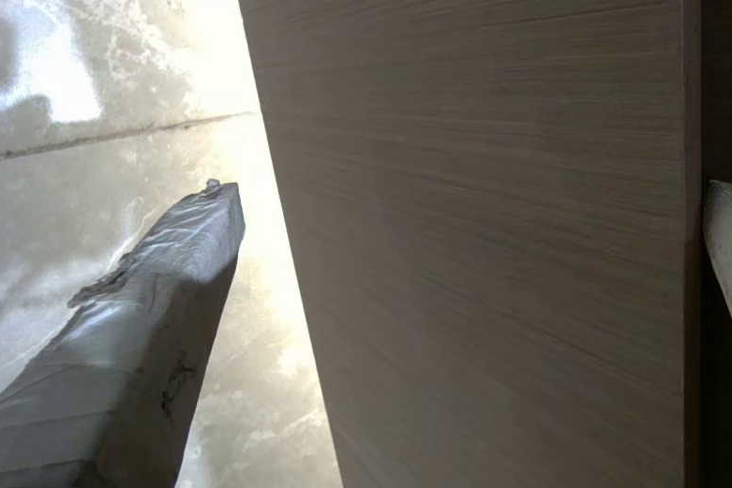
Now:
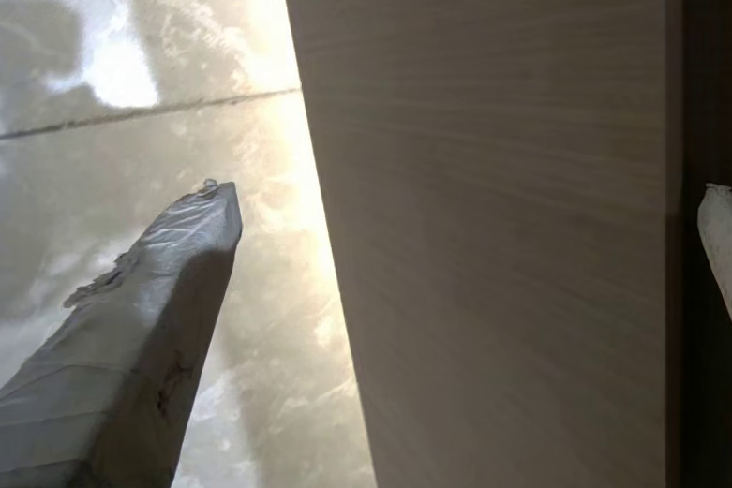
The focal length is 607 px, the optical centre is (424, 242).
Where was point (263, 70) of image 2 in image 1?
[216, 94]
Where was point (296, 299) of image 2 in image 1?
[258, 328]
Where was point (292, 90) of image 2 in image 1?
[250, 113]
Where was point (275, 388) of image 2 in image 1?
[238, 422]
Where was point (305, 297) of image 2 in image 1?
[267, 325]
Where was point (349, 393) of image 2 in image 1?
[316, 423]
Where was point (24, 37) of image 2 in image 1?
out of view
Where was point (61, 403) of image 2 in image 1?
on the gripper
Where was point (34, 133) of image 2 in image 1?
out of view
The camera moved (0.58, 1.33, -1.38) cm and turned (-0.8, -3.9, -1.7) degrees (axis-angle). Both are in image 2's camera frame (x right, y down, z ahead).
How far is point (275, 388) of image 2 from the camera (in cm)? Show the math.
Match in image 1: (238, 422)
Lens distortion: small
With the camera's turn undone = (238, 422) rotated by (0.8, 3.9, 1.7) degrees = (278, 405)
Disparity in y = 405 − 388 = 17 px
Pixels from centre = 405 − 242 = 163 px
Depth = (focal length × move down − pixels from centre × move ahead) ÷ disparity = (607 × 1.33 − 163 × (-1.38)) ÷ 17 = (807.31 − (-224.94)) ÷ 17 = 1032.25 ÷ 17 = 60.7 cm
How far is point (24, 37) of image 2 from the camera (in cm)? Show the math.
Match in image 1: out of view, so can't triangulate
Depth ≈ 44.4 cm
